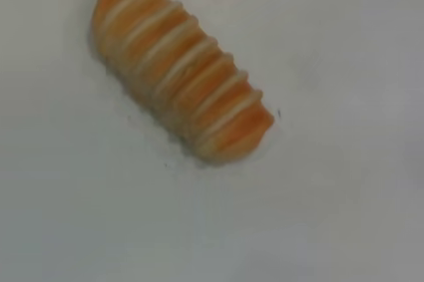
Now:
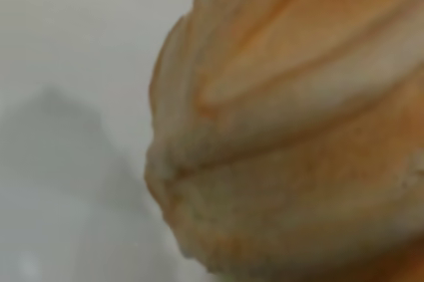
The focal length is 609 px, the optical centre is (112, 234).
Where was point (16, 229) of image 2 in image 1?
out of view
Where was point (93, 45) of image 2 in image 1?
out of view
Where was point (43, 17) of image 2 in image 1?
out of view
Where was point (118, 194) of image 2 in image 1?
out of view
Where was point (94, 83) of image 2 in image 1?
out of view
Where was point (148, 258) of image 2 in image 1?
out of view
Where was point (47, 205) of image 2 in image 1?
out of view
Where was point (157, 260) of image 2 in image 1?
out of view
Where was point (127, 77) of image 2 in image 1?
out of view
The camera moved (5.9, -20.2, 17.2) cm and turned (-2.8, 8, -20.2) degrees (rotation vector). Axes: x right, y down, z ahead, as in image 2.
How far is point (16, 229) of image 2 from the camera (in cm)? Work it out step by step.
In image 1: out of view, so can't triangulate
Depth by eye ≈ 26.8 cm
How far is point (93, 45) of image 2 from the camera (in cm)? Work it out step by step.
In image 1: out of view, so can't triangulate
Depth by eye ≈ 28.2 cm
